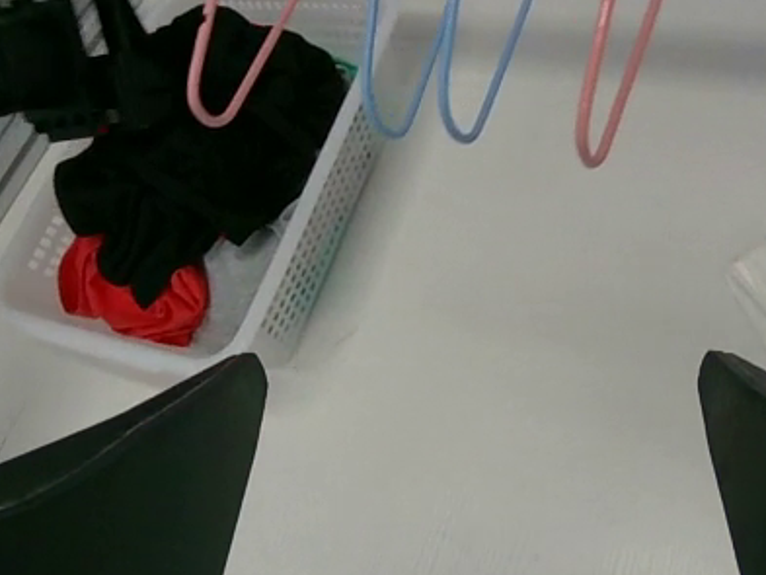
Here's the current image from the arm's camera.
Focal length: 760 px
Which direction, left or right, aligns the end effector with the black garment @ <168, 186>? Going by the photo, left.
What forward advance puts the fingertips level with the black garment @ <168, 186>? Answer in m. About 0.299 m, forward only.
